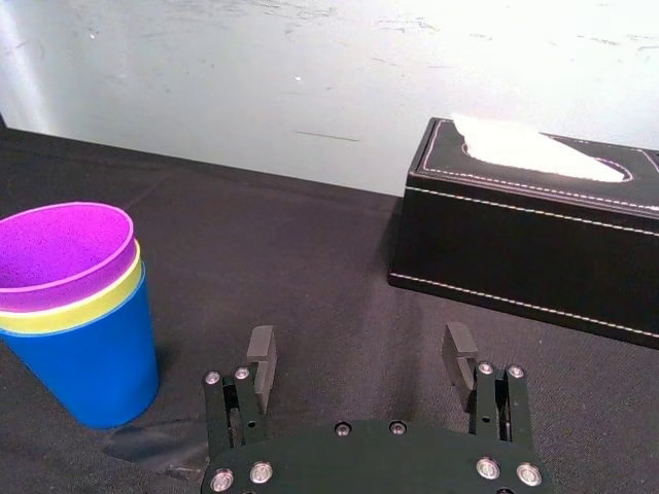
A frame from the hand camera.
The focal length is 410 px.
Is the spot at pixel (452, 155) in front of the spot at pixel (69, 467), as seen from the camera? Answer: no
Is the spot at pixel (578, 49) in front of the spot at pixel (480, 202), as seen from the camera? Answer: no
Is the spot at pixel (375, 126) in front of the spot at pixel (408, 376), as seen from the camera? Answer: no
